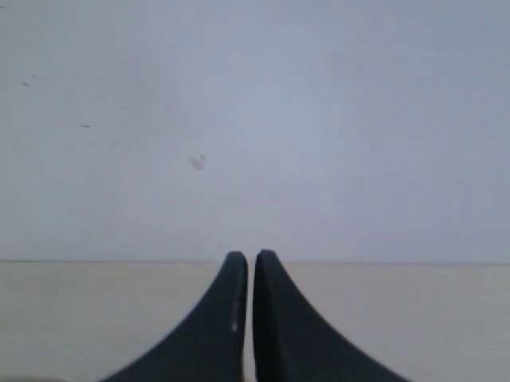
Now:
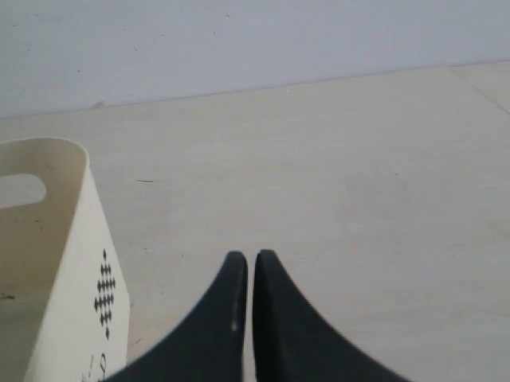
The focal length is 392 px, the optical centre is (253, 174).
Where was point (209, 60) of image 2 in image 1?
[355, 239]
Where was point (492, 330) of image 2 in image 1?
out of view
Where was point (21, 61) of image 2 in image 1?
[208, 227]
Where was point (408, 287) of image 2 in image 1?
out of view
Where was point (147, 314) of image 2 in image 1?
out of view
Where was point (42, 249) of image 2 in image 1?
out of view
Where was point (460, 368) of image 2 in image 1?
out of view
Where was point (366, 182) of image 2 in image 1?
out of view
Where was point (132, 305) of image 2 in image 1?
out of view
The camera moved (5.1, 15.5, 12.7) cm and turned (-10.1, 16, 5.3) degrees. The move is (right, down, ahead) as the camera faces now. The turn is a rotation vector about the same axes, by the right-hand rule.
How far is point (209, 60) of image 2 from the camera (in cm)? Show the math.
Match in image 1: (355, 239)
Lens distortion: small
Without the rotation = (355, 239) rotated by (10.1, -16, -5.3) degrees = (245, 164)
Shift in y = 164 - 60 = 104 px
Pixels from centre = 164 - 174 = -10 px
Depth = (focal length * move down - pixels from centre * move ahead) / shift = (392 * 15.5 - (-10) * 12.7) / 104 = (6076 - (-127)) / 104 = 6203 / 104 = 59.6 cm
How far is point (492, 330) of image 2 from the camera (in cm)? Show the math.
Match in image 1: out of view, so can't triangulate
Estimated depth ≈ 26.8 cm
